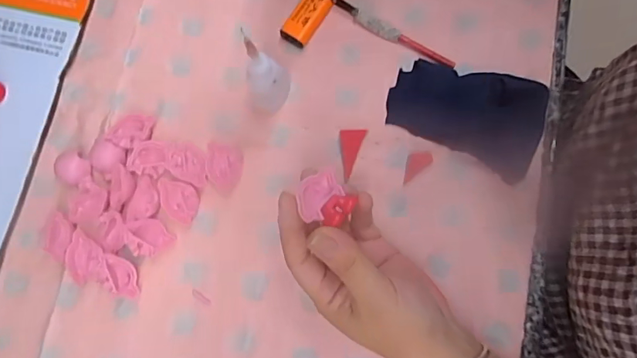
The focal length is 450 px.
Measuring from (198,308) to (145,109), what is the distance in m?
0.164

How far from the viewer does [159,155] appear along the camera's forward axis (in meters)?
0.347

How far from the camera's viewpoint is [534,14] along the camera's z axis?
375mm

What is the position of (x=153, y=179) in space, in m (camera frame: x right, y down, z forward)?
(-0.127, 0.001, 0.346)

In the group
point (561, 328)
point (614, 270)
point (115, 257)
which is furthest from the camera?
point (561, 328)

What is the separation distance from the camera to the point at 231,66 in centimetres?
37.1

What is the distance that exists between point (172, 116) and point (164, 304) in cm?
14.7

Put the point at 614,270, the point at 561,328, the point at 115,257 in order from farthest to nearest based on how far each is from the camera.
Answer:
1. the point at 561,328
2. the point at 115,257
3. the point at 614,270

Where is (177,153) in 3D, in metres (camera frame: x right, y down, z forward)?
(-0.108, -0.020, 0.346)

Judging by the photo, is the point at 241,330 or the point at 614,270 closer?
the point at 614,270

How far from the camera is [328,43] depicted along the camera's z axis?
0.370m

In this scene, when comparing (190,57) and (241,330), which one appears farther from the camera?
(190,57)

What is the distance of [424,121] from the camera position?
0.355 metres

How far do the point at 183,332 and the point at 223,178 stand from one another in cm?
11.8

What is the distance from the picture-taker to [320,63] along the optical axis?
36.9 cm

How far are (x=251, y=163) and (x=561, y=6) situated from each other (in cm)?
29.1

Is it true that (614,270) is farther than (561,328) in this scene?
No

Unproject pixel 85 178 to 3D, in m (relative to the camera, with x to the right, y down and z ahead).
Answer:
(-0.178, -0.001, 0.345)

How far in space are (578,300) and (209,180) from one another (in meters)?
0.271

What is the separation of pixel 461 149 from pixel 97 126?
29.0cm

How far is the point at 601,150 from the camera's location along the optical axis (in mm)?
281

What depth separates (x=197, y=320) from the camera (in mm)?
337

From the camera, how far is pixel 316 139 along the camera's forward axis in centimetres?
35.6
